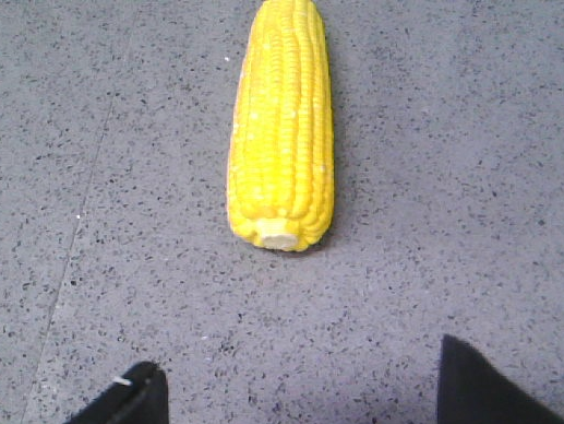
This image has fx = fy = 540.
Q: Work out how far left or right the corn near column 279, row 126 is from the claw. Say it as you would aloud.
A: left one centimetre
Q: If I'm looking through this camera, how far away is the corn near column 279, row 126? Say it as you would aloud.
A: twenty-five centimetres
